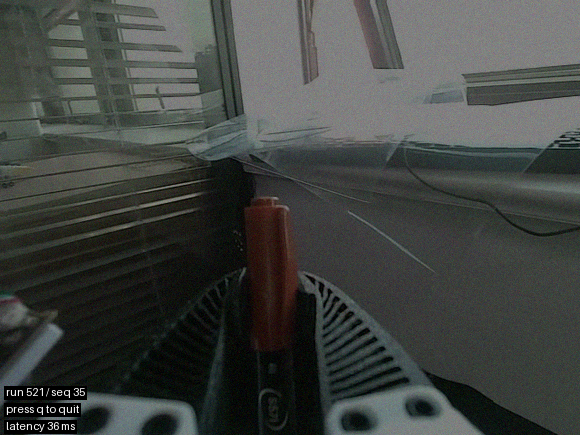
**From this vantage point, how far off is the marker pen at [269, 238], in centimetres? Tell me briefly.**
It's about 12.3 centimeters away.

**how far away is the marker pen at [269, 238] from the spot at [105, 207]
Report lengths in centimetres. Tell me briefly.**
About 52.6 centimeters apart.

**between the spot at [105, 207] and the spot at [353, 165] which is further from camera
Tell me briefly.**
The spot at [105, 207].

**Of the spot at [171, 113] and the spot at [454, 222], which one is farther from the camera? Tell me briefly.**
I'd go with the spot at [171, 113].

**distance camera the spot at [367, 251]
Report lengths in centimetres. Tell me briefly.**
Depth: 53.9 centimeters.

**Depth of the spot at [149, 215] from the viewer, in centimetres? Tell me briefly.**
I'd say 62.1 centimeters.

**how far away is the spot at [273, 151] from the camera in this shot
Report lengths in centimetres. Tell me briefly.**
Roughly 51.2 centimeters.

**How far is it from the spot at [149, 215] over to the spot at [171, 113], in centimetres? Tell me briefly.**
Around 15.6 centimeters, point to point.

